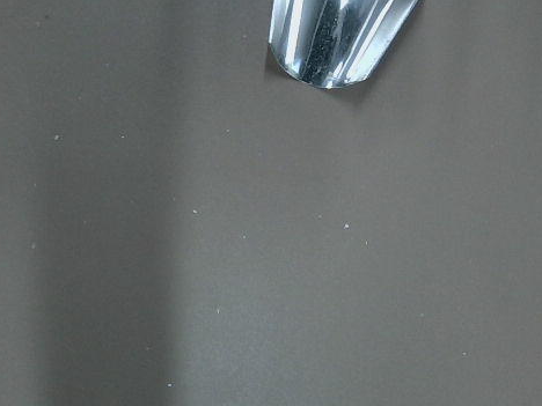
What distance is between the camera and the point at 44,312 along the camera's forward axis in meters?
0.362

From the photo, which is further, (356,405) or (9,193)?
(356,405)

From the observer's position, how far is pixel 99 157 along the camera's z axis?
354 millimetres

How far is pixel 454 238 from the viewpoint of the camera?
1.215 feet

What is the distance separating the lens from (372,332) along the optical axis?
374mm

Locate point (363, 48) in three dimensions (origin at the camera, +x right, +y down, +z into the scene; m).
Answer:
(0.058, -0.098, 0.333)

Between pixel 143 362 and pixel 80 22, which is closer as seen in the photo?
pixel 80 22

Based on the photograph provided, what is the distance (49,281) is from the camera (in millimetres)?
360

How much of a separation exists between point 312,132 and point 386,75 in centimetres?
6.3

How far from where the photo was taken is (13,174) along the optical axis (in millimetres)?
352

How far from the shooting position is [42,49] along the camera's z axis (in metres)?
0.346

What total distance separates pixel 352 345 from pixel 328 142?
0.140m

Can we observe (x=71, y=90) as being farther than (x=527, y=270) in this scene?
No

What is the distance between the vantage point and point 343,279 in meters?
0.369

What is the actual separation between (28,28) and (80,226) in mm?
135

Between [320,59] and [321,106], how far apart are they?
0.109 ft

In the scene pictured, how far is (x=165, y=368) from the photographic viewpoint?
36.9cm

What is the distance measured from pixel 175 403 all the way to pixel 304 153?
0.191 m

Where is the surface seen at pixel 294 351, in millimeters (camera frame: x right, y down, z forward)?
(16, 101, 372)

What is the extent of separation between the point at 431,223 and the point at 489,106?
0.089 metres

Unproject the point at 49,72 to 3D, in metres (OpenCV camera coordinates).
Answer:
(-0.146, -0.086, 0.348)
